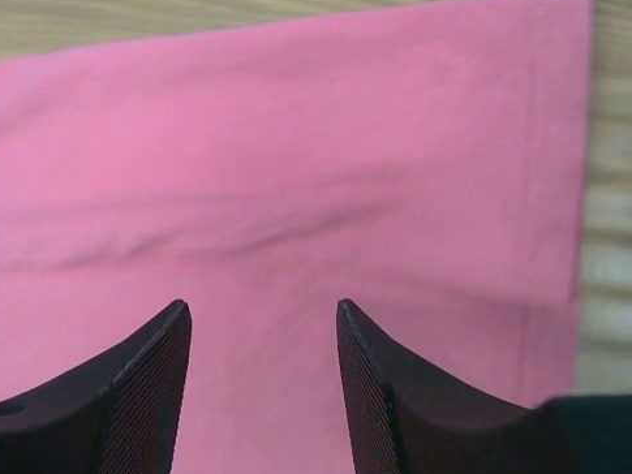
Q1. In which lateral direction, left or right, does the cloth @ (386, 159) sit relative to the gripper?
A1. right

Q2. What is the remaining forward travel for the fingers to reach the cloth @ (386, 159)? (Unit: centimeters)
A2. 8.9 centimeters

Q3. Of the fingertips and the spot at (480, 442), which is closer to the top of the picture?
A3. the fingertips

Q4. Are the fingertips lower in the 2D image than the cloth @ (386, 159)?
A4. yes

